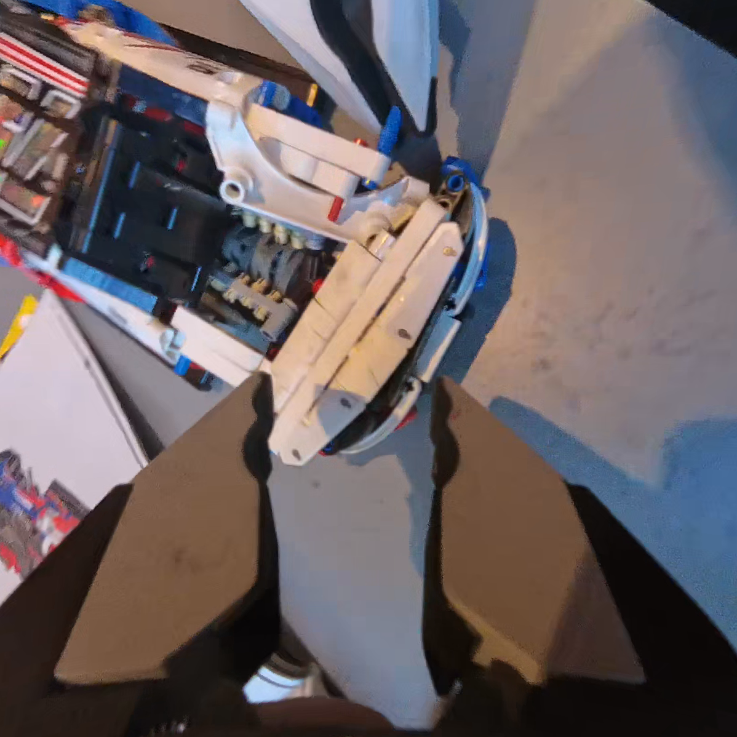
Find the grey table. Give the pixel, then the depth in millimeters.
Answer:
[659, 315], 177 millimeters

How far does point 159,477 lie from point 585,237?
16.5 centimetres

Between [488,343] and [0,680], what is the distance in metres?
0.176

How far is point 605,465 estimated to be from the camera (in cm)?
18.2

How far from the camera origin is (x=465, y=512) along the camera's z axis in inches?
3.35

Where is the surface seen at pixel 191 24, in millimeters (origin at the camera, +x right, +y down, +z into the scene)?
(-83, -156, 249)

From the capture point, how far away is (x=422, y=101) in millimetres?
160

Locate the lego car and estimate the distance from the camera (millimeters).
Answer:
(173, 194), 169 millimeters

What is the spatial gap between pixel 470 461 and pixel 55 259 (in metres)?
0.173

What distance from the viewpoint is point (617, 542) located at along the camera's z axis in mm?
79

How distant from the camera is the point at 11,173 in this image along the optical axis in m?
0.193

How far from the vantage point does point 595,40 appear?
18.7 cm

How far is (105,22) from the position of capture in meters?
0.220

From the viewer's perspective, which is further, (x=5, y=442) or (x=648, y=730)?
(x=5, y=442)

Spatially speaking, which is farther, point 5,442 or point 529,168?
point 5,442

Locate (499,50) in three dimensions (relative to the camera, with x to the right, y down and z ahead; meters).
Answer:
(0.048, -0.113, 0.199)

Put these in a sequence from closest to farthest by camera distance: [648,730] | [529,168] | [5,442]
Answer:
[648,730] < [529,168] < [5,442]

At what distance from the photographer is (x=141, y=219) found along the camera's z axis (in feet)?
0.541

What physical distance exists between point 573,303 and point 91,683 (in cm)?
18.1
